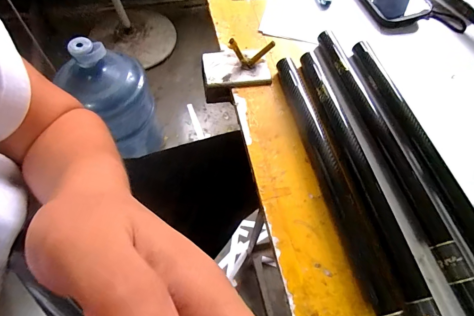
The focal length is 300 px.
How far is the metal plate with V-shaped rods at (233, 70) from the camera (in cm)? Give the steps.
Endpoints: (201, 72), (270, 72)
Actual size ~ 8.6 cm
Size in the image = 270 - 201 = 69 px
Depth = focal length * actual size / size in the image = 300 * 8.6 / 69 = 37.4 cm
